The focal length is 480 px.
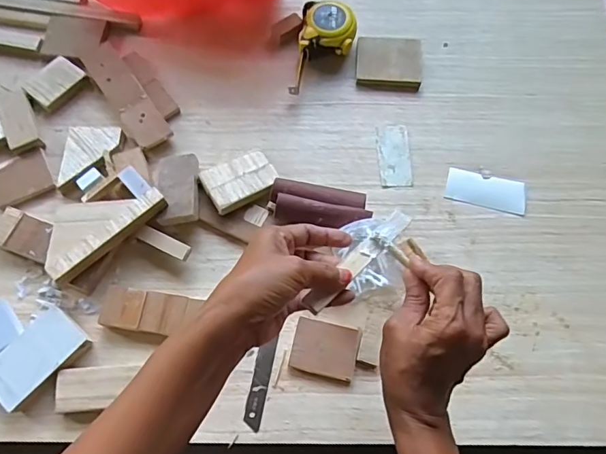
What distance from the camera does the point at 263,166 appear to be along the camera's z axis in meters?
0.542

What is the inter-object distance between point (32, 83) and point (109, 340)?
1.115 ft

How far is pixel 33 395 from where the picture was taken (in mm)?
450

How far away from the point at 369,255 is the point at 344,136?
0.783 feet

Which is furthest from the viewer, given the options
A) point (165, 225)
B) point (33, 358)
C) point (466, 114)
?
point (466, 114)

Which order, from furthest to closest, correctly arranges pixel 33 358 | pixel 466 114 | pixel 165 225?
pixel 466 114
pixel 165 225
pixel 33 358

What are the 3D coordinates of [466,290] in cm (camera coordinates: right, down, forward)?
(11.8, 4.6, 34.7)

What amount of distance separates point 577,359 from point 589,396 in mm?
35

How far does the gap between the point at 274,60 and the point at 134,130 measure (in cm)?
19.8

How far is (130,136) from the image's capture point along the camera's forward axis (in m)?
0.560

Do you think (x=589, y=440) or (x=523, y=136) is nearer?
(x=589, y=440)

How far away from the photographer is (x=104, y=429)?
0.286 meters

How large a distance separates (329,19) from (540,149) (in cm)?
29.7

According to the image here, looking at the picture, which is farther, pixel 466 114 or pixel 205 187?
pixel 466 114

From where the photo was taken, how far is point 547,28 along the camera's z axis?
62.6cm

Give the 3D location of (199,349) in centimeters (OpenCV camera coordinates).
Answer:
(-6.6, 7.8, 30.1)

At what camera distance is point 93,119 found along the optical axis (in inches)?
22.99

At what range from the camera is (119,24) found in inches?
24.56

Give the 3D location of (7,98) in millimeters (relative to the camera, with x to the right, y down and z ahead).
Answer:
(-361, -156, 576)

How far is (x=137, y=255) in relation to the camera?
51.6 centimetres

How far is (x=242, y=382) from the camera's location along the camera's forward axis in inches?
18.28

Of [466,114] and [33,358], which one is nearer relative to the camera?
[33,358]

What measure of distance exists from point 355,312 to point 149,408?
255mm
